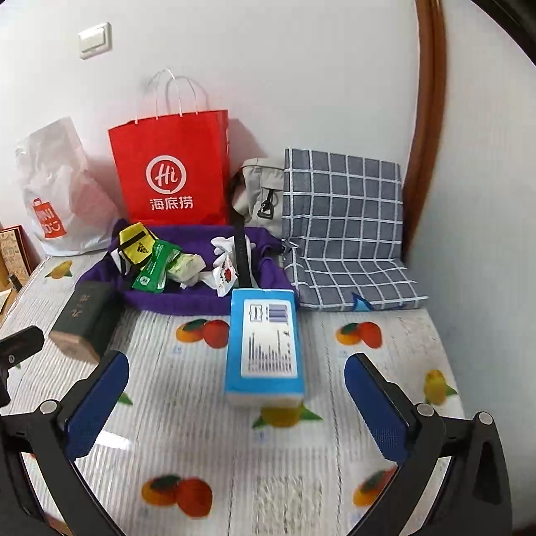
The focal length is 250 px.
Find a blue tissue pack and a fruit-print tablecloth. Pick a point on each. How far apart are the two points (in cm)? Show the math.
Blue tissue pack: at (263, 346), depth ≈ 29.4 cm
Fruit-print tablecloth: at (191, 445), depth ≈ 25.3 cm
Offset across the image ≈ 14.6 cm
Depth offset = 29.4 − 25.3 = 4.1 cm
Distance = √(offset across the image² + depth offset²) = √(14.6² + 4.1²) = 15.2 cm
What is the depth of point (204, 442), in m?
0.26
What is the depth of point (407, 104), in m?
0.41
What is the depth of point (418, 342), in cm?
34.4
